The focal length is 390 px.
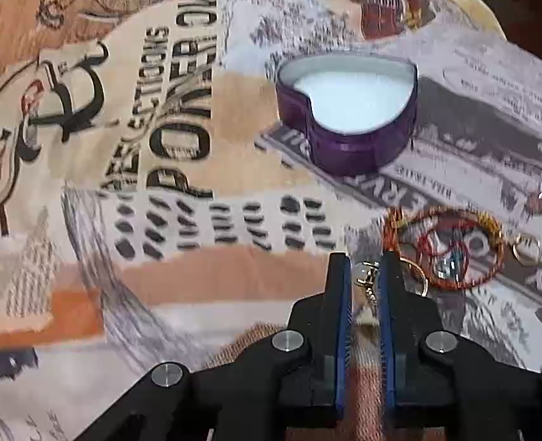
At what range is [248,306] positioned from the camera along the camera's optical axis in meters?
0.159

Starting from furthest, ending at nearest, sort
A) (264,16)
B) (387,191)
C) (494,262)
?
(264,16) > (387,191) > (494,262)

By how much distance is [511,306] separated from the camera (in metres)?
0.162

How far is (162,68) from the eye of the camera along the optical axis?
1.019ft

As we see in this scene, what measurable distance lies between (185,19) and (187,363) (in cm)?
32.2

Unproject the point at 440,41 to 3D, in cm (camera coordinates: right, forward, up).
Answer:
(15.8, 32.5, 17.3)

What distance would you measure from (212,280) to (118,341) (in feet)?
0.165

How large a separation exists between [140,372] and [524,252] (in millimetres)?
196

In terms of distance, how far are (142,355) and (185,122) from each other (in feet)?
0.526

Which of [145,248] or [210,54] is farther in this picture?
[210,54]

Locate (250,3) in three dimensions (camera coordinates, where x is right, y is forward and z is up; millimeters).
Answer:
(-29, 352, 213)

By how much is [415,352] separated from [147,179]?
190 mm

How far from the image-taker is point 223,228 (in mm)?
208

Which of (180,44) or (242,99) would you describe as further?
(180,44)

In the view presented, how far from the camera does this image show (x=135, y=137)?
255mm

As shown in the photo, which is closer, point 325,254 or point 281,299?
point 281,299

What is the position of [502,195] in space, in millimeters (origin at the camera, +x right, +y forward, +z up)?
(137, 206, 12)

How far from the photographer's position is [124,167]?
0.231 meters

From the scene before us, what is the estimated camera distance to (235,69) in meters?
0.282

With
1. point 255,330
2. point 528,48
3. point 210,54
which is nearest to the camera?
point 255,330

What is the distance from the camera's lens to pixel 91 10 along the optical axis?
1.480 feet

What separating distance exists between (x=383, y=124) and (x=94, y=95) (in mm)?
220

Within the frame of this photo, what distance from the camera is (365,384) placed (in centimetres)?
13.7
